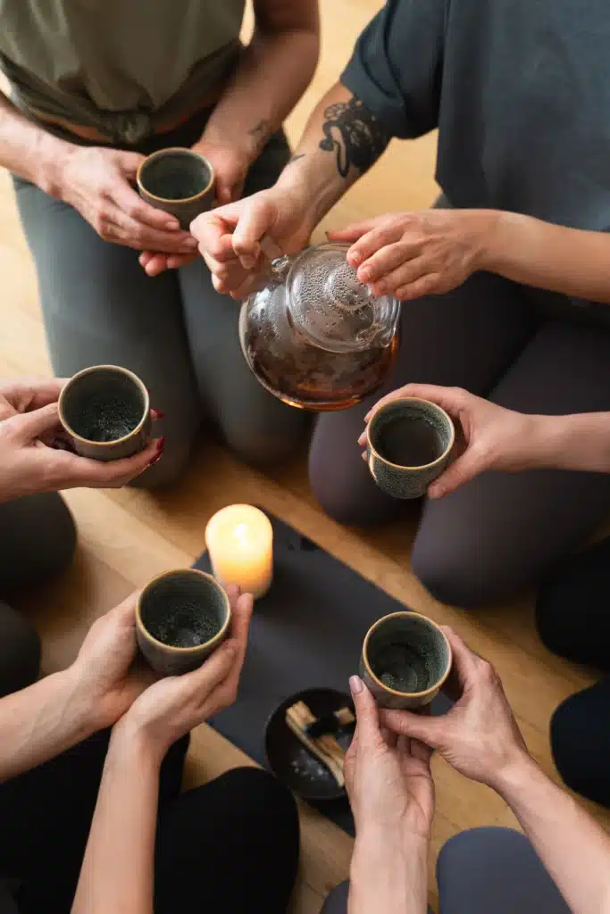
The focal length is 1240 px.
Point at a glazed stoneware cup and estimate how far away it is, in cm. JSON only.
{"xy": [181, 620], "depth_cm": 103.1}
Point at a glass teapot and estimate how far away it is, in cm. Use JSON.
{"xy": [318, 330], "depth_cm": 92.7}
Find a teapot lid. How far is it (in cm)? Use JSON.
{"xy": [337, 302], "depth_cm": 93.7}
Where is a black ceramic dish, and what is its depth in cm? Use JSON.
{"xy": [297, 754], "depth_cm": 118.4}
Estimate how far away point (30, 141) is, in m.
1.164
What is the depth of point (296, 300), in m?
0.939
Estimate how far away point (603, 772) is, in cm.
113.3
